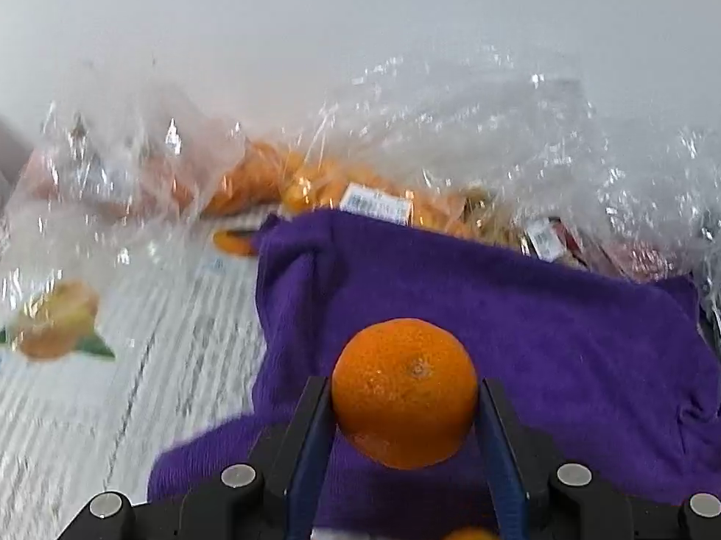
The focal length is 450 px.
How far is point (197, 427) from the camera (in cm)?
19.9
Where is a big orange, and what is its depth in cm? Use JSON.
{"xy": [405, 379], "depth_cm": 10.8}
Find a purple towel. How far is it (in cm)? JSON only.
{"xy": [610, 366], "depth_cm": 31.4}
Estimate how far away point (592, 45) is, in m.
0.428
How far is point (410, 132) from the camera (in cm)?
40.5
